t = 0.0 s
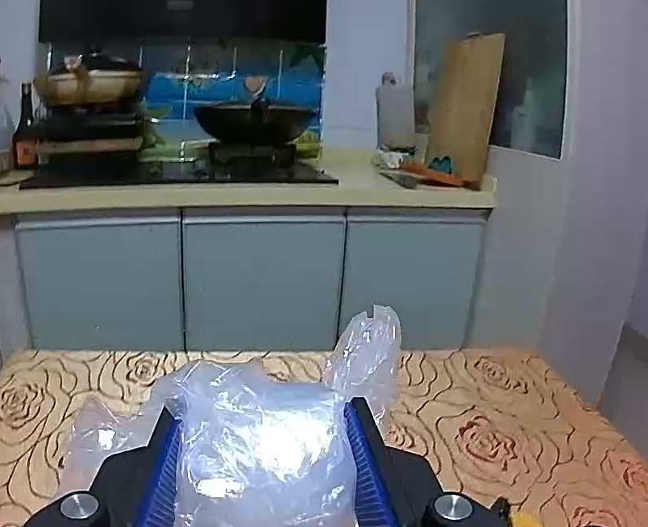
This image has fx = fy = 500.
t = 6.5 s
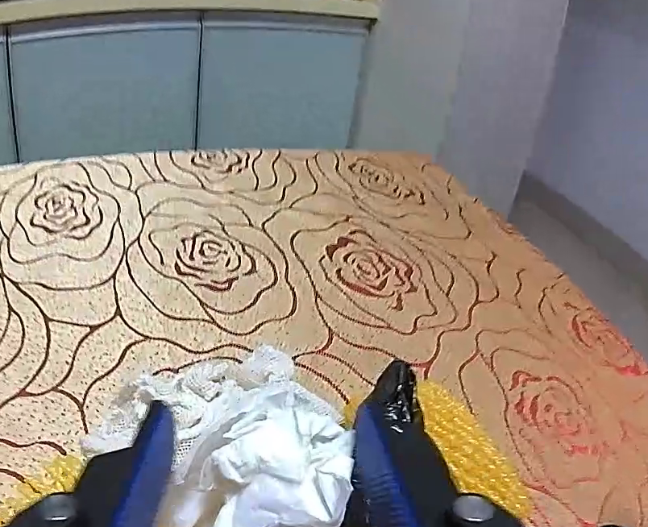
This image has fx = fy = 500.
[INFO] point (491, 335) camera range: 279 mm.
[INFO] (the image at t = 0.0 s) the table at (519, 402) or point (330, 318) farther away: Point (330, 318).
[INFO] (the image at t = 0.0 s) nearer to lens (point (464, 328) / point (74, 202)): Point (74, 202).
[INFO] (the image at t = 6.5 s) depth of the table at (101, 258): 274 mm.
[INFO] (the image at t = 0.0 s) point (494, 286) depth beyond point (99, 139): 189 mm.
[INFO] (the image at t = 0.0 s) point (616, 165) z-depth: 960 mm.
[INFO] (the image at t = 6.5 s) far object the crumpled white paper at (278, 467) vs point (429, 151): Point (429, 151).
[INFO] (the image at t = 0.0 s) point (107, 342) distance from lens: 1031 mm.
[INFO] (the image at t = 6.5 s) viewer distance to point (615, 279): 1812 mm.
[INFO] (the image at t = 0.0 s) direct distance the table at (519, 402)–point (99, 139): 983 mm.
